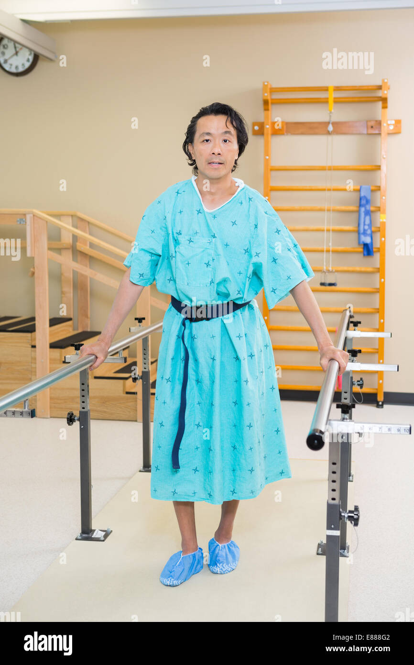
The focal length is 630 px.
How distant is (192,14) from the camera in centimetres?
395

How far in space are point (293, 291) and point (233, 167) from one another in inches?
16.2

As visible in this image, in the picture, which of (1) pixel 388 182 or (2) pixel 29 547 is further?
(1) pixel 388 182

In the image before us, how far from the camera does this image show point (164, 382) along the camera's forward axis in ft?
6.31

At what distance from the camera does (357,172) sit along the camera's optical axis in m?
4.42

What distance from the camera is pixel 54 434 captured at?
12.3ft

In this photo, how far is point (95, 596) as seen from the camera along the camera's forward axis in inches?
75.9

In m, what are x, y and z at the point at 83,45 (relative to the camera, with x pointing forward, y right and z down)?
(4.61, -0.90, -2.10)

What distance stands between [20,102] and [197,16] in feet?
4.72

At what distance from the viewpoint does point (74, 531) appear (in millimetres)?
2447

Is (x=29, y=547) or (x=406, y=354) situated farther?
(x=406, y=354)

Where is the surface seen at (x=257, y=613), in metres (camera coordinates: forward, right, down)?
(1.83, 0.15, 0.81)

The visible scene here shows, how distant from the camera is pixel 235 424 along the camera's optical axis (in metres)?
1.90

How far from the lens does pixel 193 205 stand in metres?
1.83

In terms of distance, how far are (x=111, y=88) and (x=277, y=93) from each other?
1.21m

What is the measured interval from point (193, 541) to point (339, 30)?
12.0 feet

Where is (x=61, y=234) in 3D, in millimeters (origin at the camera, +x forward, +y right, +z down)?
(4699, -1081, -732)

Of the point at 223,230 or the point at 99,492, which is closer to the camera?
the point at 223,230

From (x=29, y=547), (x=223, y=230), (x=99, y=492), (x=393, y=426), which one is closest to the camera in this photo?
(x=393, y=426)

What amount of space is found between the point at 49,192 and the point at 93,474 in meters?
2.50

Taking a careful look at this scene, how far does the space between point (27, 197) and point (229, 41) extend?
1.87 m

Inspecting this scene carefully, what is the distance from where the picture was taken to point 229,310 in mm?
1857

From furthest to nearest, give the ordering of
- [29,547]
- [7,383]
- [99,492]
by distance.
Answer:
[7,383] → [99,492] → [29,547]
